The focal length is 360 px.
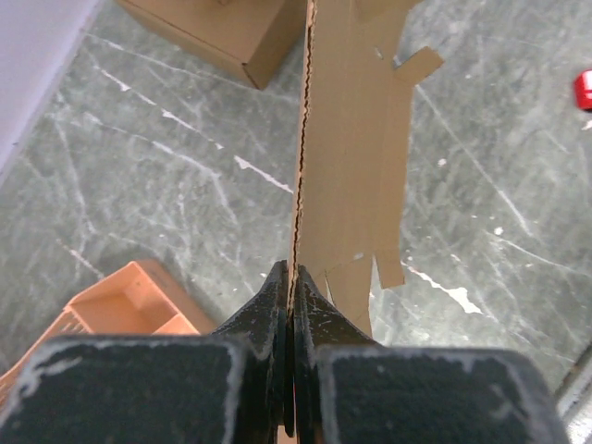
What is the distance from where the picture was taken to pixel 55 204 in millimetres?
484

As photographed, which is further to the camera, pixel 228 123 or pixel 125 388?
pixel 228 123

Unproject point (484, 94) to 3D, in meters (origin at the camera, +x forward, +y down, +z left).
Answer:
(0.391, -0.141, -0.206)

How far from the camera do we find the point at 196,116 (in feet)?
1.479

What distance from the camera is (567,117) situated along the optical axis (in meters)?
0.375

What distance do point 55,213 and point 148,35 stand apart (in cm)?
26.6

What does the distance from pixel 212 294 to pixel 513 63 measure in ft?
1.404

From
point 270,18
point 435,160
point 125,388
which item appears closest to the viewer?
point 125,388

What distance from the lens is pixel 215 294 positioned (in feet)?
1.443

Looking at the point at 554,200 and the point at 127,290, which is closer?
the point at 554,200

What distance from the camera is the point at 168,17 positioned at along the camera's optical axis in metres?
0.393

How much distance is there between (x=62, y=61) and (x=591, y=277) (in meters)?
0.689

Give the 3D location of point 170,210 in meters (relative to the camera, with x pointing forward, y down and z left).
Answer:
(0.453, -0.017, 0.156)

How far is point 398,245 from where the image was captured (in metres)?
0.403

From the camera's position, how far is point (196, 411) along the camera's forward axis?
0.038 meters

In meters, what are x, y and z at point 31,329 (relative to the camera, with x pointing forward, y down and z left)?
(0.485, 0.143, 0.357)

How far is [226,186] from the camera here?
0.441 metres

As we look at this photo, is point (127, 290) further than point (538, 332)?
Yes

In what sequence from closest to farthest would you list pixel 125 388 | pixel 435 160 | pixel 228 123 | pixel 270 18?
pixel 125 388, pixel 270 18, pixel 435 160, pixel 228 123

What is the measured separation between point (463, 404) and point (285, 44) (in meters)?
0.442

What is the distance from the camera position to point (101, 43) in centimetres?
47.8

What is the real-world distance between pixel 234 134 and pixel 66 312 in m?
0.269

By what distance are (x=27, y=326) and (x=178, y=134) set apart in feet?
1.094
